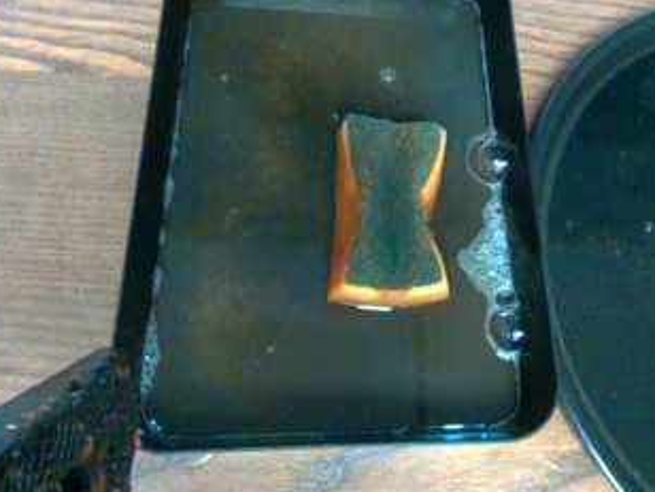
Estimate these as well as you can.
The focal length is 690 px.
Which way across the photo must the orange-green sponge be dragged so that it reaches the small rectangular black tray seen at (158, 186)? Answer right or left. left
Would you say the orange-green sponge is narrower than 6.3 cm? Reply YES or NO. YES
